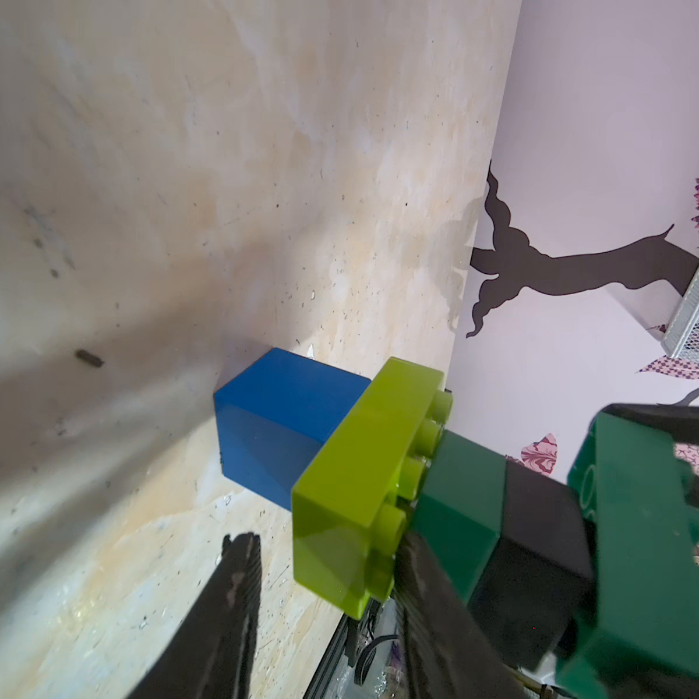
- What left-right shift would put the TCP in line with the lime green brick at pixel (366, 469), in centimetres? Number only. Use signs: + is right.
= 1.0
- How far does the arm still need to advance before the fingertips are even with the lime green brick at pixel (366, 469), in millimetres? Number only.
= 7
